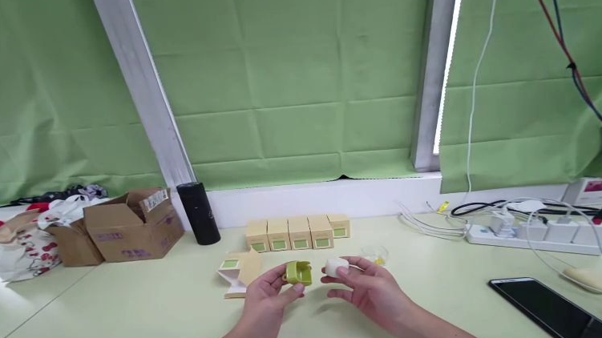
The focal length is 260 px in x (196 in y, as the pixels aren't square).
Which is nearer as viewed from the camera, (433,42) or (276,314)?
(276,314)

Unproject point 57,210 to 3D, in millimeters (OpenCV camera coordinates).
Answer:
(-632, 139, 610)

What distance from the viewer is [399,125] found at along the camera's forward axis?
82.4 centimetres

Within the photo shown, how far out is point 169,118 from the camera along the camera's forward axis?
2.383 ft

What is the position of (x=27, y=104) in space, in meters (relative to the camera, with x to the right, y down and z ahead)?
(-0.771, -0.239, 0.718)

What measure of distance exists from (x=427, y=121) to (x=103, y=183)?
1.06m

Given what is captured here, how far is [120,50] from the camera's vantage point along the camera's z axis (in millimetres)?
658

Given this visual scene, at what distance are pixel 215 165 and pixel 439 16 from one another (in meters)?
0.75

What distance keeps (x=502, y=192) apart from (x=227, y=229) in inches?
33.62

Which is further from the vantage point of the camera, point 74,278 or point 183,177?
point 183,177

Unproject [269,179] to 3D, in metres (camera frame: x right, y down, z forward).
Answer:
(-0.106, 0.047, 0.842)

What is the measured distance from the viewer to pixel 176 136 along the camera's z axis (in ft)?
2.44

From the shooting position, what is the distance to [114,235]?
563 millimetres

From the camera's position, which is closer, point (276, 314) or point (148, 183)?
point (276, 314)

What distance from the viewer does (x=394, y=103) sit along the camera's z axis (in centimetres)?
80.0

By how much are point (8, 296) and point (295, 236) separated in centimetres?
66.9

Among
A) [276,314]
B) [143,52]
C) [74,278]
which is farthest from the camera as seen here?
[143,52]

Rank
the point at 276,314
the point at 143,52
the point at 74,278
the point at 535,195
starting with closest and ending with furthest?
the point at 276,314 < the point at 74,278 < the point at 143,52 < the point at 535,195

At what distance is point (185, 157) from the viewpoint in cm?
77.0

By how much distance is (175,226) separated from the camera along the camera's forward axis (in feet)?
2.27

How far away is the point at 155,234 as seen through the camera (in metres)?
0.59

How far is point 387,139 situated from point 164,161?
682mm

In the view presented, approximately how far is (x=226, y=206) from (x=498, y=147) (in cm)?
83.4
